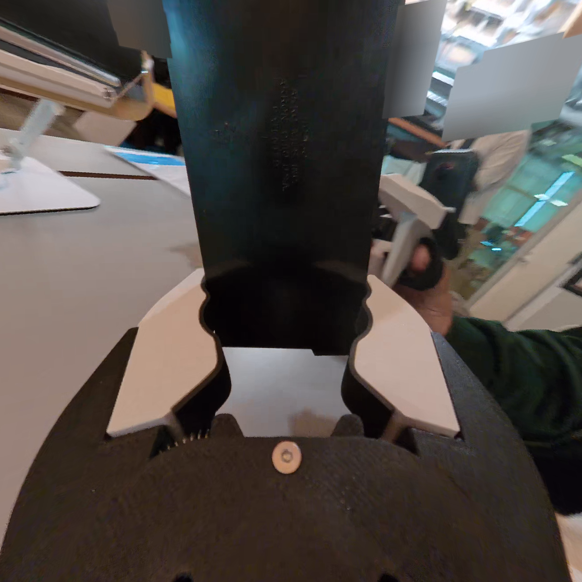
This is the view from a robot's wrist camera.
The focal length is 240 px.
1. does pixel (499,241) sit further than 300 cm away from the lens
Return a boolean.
True
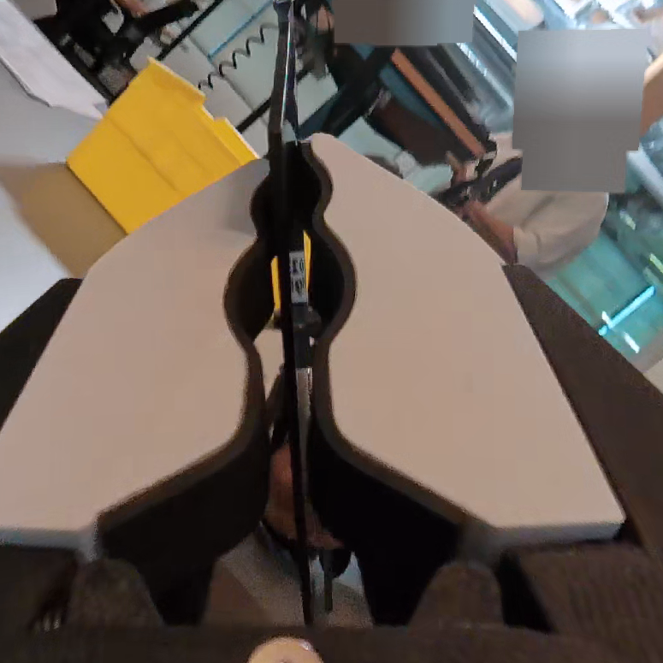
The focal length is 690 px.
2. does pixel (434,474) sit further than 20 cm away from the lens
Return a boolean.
False
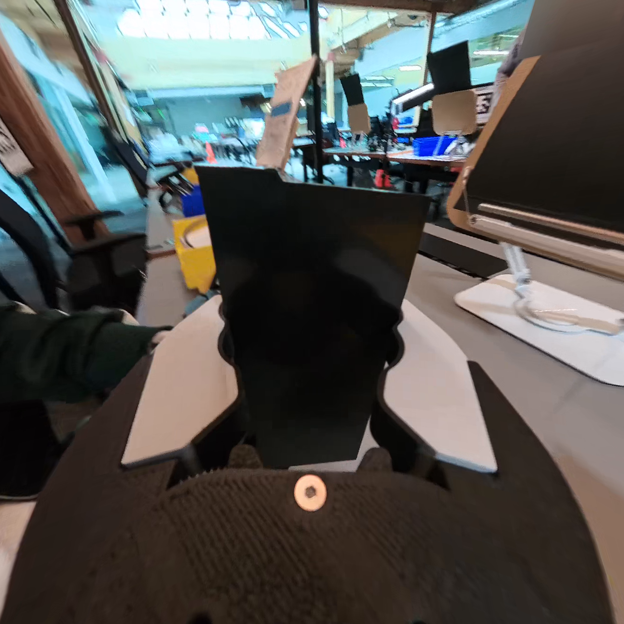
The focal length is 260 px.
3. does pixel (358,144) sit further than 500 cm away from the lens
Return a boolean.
False
